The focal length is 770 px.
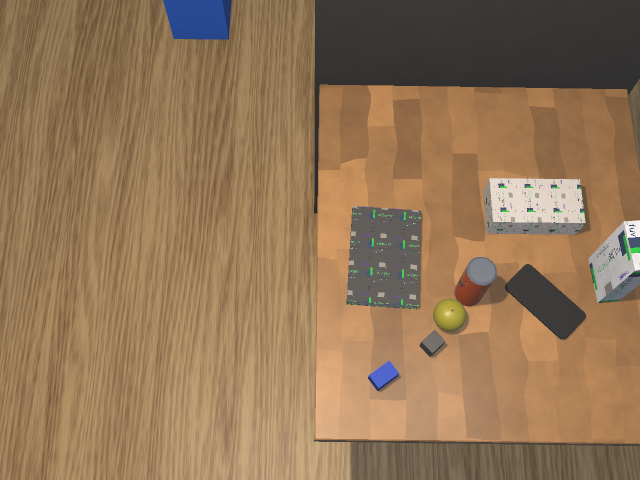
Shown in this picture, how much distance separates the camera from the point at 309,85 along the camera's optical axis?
244.0cm

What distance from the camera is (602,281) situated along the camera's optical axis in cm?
143.6

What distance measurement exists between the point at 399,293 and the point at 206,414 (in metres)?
0.84

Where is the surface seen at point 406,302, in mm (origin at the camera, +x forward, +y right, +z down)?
(1444, 162, 117)

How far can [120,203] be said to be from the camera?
7.488 ft

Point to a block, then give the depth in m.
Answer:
(432, 343), 1.403 m

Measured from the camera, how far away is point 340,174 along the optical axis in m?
1.56

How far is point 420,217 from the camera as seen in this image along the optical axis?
1.51 metres

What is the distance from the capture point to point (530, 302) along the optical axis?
57.39 inches

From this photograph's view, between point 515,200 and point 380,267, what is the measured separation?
290 millimetres

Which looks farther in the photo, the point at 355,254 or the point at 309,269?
the point at 309,269

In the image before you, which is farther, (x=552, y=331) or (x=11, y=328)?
(x=11, y=328)

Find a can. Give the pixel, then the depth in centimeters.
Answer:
[475,281], 134.1 centimeters

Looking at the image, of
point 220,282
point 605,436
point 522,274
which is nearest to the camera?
point 605,436

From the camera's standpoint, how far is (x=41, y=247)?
2.23 meters

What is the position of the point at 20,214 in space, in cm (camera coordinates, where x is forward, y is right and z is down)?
(226.7, -88.0, -7.5)

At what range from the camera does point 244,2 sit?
8.389ft

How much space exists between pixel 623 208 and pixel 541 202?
0.631 ft

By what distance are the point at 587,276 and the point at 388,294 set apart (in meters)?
0.39
